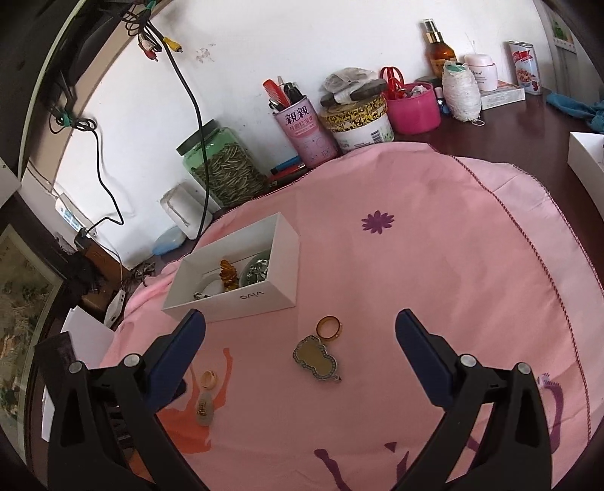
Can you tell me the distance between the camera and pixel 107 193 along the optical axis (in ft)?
1.469

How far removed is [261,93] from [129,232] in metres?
0.535

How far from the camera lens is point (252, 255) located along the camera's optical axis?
0.996 ft

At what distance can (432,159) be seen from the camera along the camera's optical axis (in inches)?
8.69

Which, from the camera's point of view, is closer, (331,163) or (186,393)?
(186,393)

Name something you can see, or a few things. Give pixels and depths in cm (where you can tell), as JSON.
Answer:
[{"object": "string spool", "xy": [462, 90]}, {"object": "gourd-shaped pendant", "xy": [316, 358], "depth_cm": 16.8}, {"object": "patterned tin", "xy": [358, 120], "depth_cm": 27.9}, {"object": "white box", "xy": [264, 298], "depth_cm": 21.1}, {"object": "pink pen cup", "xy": [305, 128], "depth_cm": 32.8}, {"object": "pink bowl", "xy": [413, 104], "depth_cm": 27.0}]

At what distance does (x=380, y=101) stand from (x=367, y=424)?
36.4 centimetres

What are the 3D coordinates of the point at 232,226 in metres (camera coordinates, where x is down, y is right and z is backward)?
(-0.036, -0.112, -0.373)

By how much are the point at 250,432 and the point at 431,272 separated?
204mm

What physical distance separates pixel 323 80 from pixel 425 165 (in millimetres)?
234

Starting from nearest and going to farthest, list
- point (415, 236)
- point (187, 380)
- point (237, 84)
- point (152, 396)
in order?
point (152, 396) < point (415, 236) < point (187, 380) < point (237, 84)

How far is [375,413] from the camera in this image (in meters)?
0.121

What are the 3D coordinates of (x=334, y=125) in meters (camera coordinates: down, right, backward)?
(-0.175, 0.049, -0.301)

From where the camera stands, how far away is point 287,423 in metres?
0.143

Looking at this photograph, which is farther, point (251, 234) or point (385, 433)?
point (251, 234)

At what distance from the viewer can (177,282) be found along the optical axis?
0.302 metres

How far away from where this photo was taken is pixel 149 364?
0.202 feet

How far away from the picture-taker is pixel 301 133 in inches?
13.08
